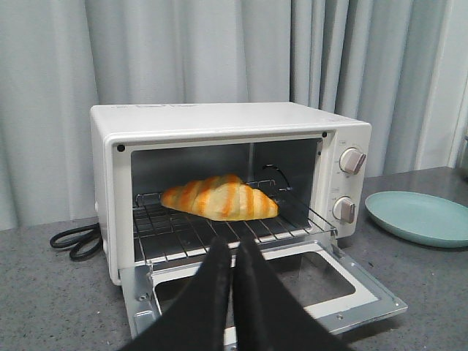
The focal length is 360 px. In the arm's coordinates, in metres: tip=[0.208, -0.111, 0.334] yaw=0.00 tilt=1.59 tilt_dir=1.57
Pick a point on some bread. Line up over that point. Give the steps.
Bread: pixel (219, 198)
Spot straight below the gripper: below the image
Error right in the image ≈ -0.007 m
Error up in the image ≈ 0.309 m
Image right, in the arm's axes = (cos(yaw), sin(yaw)) = (cos(0.00), sin(0.00)) = (1.000, 0.000)
Image up, in the arm's axes = (-sin(yaw), cos(yaw)) = (0.000, 1.000)
Move = error right · image right + error up · image up = -0.007 · (1.000, 0.000) + 0.309 · (0.000, 1.000) = (-0.007, 0.309) m
Goal = tip + move = (0.208, -0.111) + (-0.007, 0.309) = (0.201, 0.198) m
Distance to move = √((-0.007)² + 0.309²) = 0.309 m
Lined up before moving (within 0.02 m)? 0.309 ≥ 0.02, so no
